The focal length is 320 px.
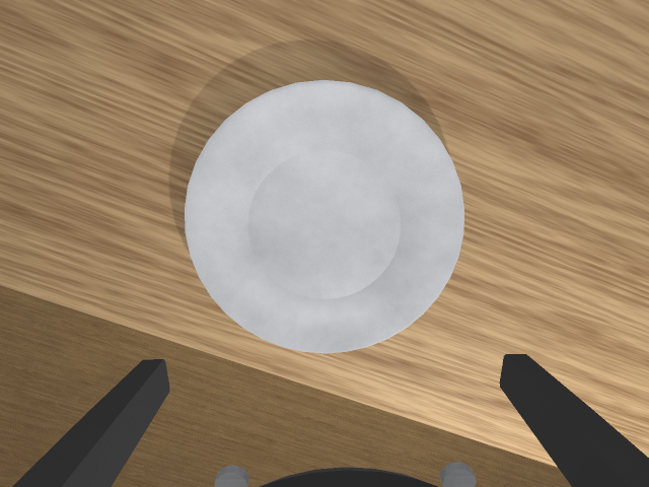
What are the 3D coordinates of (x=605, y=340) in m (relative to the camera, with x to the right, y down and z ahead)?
(0.270, 0.093, 0.311)

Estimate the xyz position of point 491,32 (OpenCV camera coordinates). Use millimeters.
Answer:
(123, -155, 238)

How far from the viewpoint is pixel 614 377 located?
1.059ft

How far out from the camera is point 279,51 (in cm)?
24.3

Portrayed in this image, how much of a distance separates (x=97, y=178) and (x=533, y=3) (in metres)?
0.362

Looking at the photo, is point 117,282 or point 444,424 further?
point 444,424

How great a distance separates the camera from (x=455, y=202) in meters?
0.258

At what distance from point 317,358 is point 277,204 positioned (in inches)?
6.21

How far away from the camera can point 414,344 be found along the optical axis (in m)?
0.314

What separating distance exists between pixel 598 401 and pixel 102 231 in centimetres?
50.8

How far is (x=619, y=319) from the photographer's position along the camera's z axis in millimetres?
304

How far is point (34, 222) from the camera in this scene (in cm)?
28.2

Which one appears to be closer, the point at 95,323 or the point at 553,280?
the point at 553,280

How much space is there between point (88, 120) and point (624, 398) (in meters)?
0.561

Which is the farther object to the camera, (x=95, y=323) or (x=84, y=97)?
(x=95, y=323)

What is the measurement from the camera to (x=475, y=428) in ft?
1.124

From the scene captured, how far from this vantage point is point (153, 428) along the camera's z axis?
1.454 m
